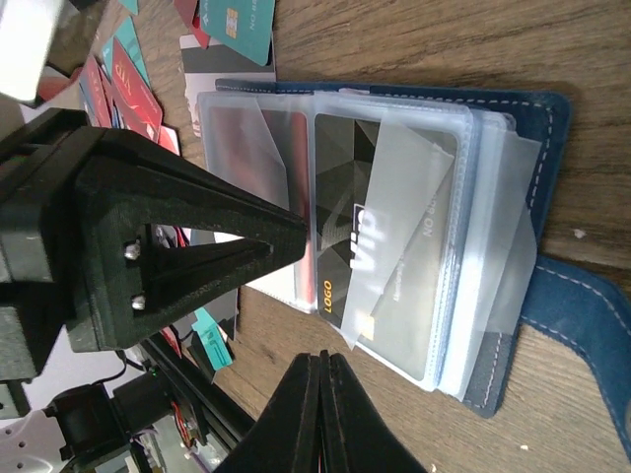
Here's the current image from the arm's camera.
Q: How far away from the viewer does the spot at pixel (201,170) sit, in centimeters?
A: 14.3 centimeters
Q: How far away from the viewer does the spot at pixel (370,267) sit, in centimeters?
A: 13.5 centimeters
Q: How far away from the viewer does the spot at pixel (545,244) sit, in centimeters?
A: 10.0 centimeters
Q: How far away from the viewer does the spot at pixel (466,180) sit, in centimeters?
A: 9.9 centimeters
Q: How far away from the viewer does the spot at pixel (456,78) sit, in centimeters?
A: 10.4 centimeters
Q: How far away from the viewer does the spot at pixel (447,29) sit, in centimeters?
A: 10.2 centimeters
